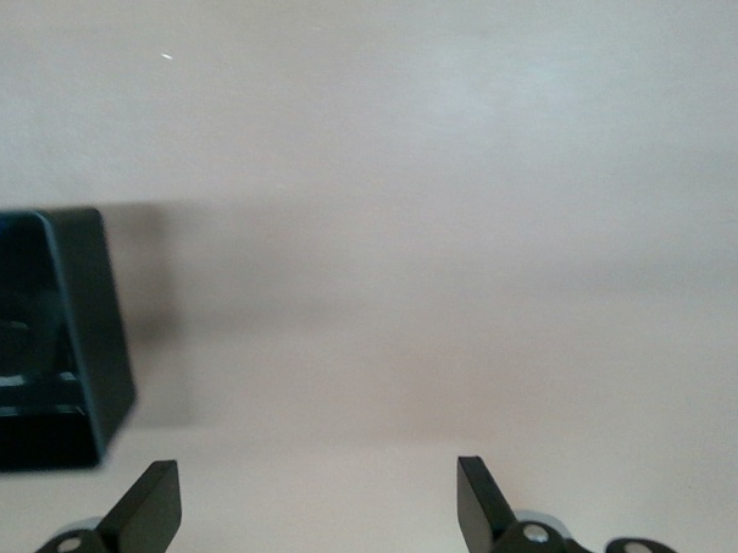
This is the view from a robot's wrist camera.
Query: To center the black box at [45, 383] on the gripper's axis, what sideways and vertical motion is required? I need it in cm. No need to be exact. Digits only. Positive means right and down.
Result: (-29, 6)
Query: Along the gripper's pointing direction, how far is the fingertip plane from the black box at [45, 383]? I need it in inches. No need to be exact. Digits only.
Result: 12
